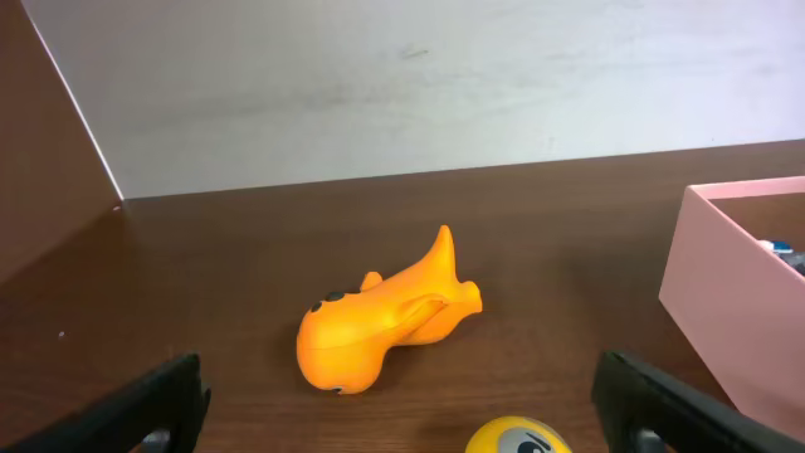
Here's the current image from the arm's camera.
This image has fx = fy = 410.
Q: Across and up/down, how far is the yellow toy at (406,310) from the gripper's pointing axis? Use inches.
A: Move the gripper 0.1 inches to the right and 4.1 inches down.
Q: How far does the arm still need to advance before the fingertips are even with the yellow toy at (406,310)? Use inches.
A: 6.2 inches in the pointing direction.
